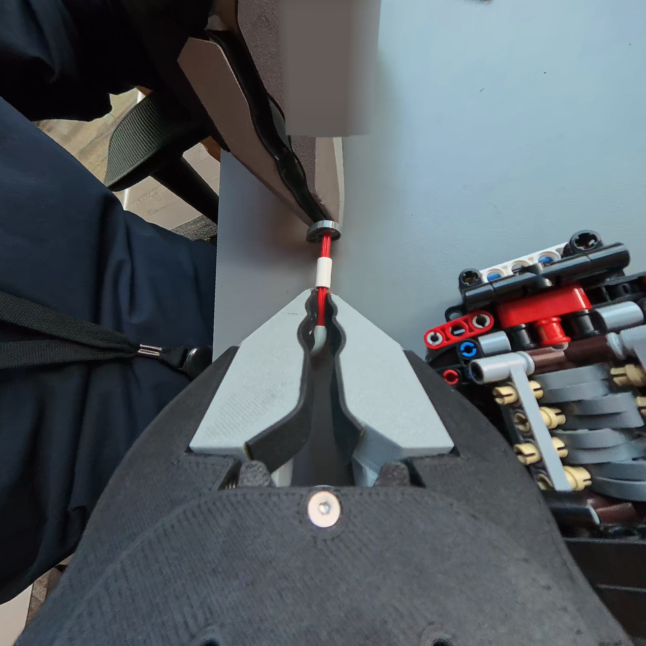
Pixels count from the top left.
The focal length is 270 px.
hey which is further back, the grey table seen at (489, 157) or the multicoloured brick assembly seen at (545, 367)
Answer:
The grey table sits farther back.
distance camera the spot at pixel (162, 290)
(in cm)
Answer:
24.5 centimeters, roughly.
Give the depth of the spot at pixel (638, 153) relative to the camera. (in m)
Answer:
Roughly 0.101 meters from the viewpoint.
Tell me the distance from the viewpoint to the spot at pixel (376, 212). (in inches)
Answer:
The spot at pixel (376, 212) sits about 5.9 inches away.
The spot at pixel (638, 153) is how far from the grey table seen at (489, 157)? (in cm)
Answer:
Just about 4.9 centimeters.
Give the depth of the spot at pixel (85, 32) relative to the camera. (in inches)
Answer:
Around 9.0 inches.
